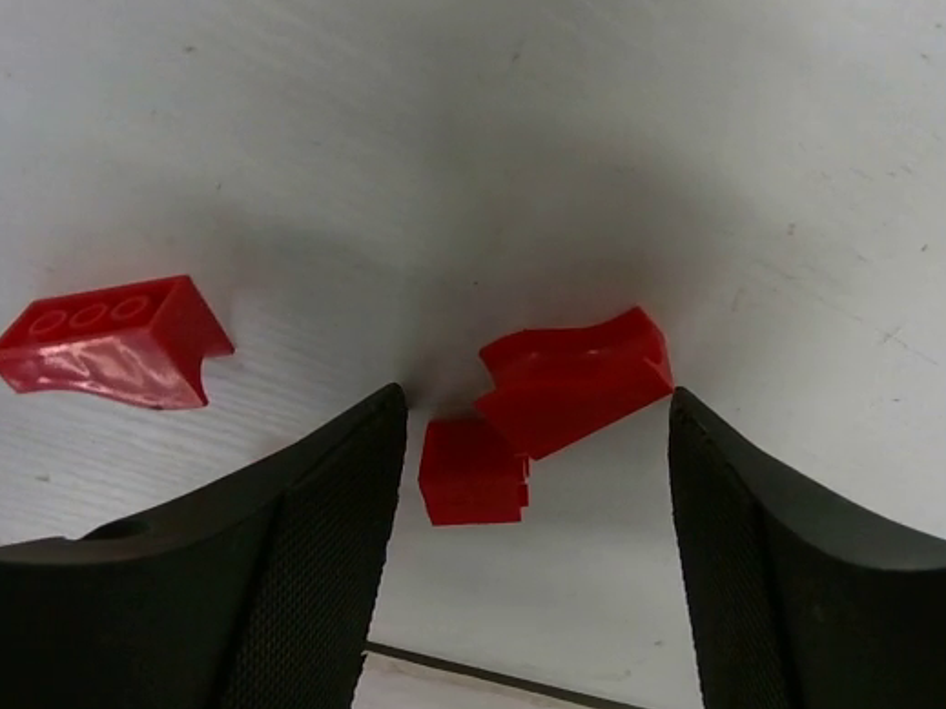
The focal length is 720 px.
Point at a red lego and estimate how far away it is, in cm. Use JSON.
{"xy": [133, 345], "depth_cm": 12.1}
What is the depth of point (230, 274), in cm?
12.9
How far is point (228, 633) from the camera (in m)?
0.071
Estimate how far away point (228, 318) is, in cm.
13.6
